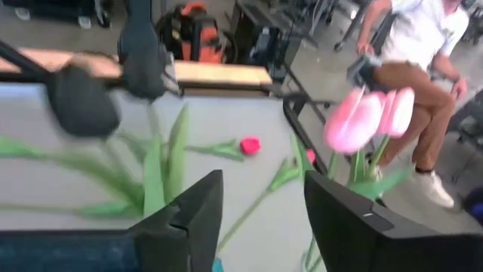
(1) To put the broad leaf at x=367, y=188 where the stem at x=264, y=195 is, should it go right or left in the photo?
A) left B) right
Solution: A)
(2) On screen, is the black tulip at x=83, y=108 positioned down or up compared with the broad leaf at x=367, y=188?
A) down B) up
Solution: B)
(3) In the image, which vertical direction moves the gripper away from the stem at x=264, y=195?
A) up B) down
Solution: A)
(4) To end up at the black tulip at x=83, y=108, should the broad leaf at x=367, y=188 be nudged left or right?
A) right B) left
Solution: B)
(5) If the gripper travels 30 centimeters the way it's pointing, do its fingertips pass the point level with the black tulip at x=83, y=108?
A) Yes B) No
Solution: A)
(6) To end up at the broad leaf at x=367, y=188, does the stem at x=264, y=195 have to move farther from the camera or closer to it?
A) closer B) farther
Solution: A)
